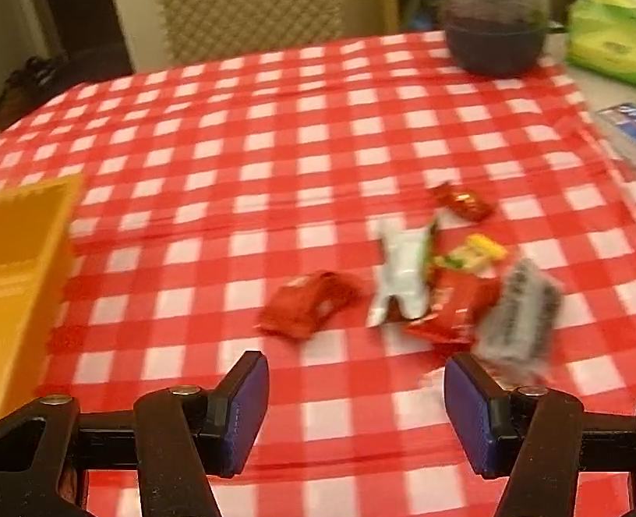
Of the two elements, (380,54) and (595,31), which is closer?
(595,31)

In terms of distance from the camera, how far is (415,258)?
0.39m

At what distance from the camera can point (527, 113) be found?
55.1cm

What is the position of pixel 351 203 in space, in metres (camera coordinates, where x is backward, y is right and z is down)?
(-0.484, 0.028, -0.046)

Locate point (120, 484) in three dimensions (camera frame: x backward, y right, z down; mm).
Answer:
(-319, -120, 137)

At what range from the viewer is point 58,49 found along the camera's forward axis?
3.12 metres

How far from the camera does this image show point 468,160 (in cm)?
50.7

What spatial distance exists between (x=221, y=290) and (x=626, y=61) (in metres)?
0.51

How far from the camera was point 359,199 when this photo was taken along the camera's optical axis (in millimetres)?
488

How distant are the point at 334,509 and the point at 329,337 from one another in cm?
12.4

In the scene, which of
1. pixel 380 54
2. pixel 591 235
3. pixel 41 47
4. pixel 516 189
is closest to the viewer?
pixel 591 235

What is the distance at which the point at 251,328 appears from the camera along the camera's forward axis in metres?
0.40

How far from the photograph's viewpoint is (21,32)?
2835mm

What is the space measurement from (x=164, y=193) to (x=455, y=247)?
279mm

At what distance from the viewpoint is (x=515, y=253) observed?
414 millimetres

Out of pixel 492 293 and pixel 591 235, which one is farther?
pixel 591 235

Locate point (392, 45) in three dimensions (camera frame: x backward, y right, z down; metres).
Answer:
(-0.721, 0.095, -0.278)

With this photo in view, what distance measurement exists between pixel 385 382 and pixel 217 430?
268mm

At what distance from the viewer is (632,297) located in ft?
1.19

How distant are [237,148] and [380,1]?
1.05 m

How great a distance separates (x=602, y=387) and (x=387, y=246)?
0.18 m

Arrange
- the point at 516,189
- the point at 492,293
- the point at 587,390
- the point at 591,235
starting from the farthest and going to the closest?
the point at 516,189
the point at 591,235
the point at 492,293
the point at 587,390

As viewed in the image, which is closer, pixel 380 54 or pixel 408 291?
pixel 408 291
